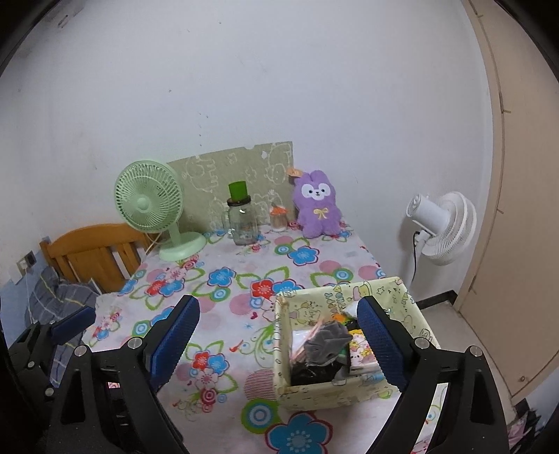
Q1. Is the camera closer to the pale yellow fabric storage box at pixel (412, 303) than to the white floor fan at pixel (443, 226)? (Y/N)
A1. Y

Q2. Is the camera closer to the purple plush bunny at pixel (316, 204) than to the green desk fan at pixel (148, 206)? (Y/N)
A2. N

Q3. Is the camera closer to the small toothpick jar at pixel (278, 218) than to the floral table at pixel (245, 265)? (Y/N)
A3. N

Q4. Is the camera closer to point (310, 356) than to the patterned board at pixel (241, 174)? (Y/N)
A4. Y

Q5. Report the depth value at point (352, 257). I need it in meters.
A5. 0.528

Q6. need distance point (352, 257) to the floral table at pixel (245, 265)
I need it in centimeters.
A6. 27.8

